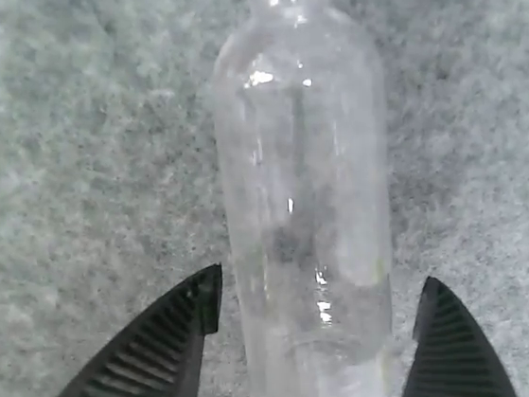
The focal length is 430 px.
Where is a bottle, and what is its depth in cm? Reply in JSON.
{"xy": [300, 105], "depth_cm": 11.5}
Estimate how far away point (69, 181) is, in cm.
12.4
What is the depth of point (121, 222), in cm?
12.9
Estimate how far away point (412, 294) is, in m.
0.150
